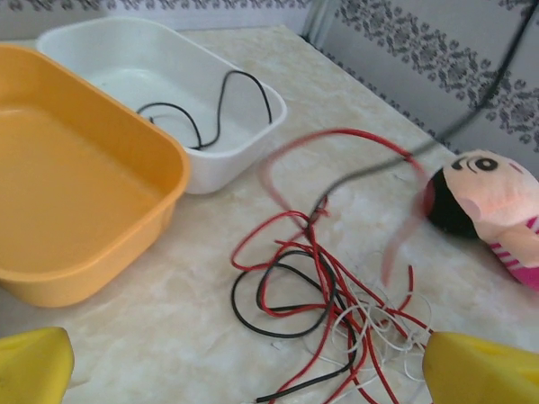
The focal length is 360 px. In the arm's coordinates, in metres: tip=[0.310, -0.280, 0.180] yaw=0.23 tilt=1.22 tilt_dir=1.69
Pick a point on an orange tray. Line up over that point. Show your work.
Orange tray: at (74, 184)
Where the gripper would land: below the image
Offset right in the image ≈ -0.117 m
Offset up in the image ≈ 0.200 m
Image right, in the arm's axes = (cos(yaw), sin(yaw)) = (cos(0.23), sin(0.23)) = (0.974, 0.228)
Image up, in the arm's axes = (-sin(yaw), cos(yaw)) = (-0.228, 0.974)
Move = offset right · image right + offset up · image up = -0.117 · (0.974, 0.228) + 0.200 · (-0.228, 0.974) = (-0.160, 0.168) m
New position = tip + move = (0.310, -0.280) + (-0.160, 0.168) = (0.150, -0.112) m
Distance to move = √((-0.160)² + 0.168²) = 0.232 m
Lined up before the move (within 0.02 m)? 0.232 ≥ 0.02, so no
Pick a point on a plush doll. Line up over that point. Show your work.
Plush doll: at (486, 195)
Where the gripper would land: below the image
Offset right in the image ≈ 0.267 m
Offset up in the image ≈ 0.216 m
Image right, in the arm's axes = (cos(yaw), sin(yaw)) = (cos(0.23), sin(0.23)) = (0.974, 0.228)
Image up, in the arm's axes = (-sin(yaw), cos(yaw)) = (-0.228, 0.974)
Move = offset right · image right + offset up · image up = 0.267 · (0.974, 0.228) + 0.216 · (-0.228, 0.974) = (0.211, 0.271) m
New position = tip + move = (0.310, -0.280) + (0.211, 0.271) = (0.521, -0.009) m
Distance to move = √(0.211² + 0.271²) = 0.343 m
Lined up before the move (within 0.02 m)? 0.343 ≥ 0.02, so no
